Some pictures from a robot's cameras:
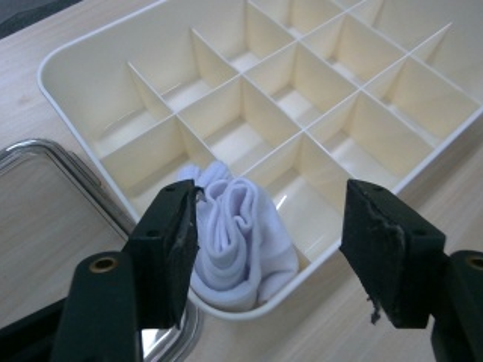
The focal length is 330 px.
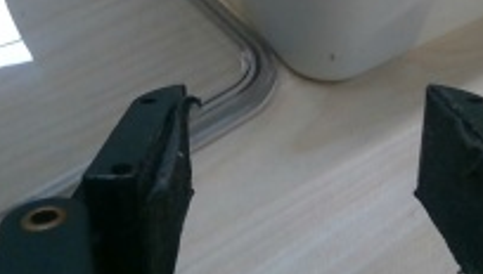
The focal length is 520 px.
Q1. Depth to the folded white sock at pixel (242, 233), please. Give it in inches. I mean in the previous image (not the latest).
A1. 6.5 inches

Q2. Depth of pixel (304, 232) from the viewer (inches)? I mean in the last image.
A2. 7.4 inches

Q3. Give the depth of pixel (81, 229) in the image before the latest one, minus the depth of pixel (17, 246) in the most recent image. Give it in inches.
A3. 6.5 inches

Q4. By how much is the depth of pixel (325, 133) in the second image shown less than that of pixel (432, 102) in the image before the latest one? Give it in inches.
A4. 1.4 inches

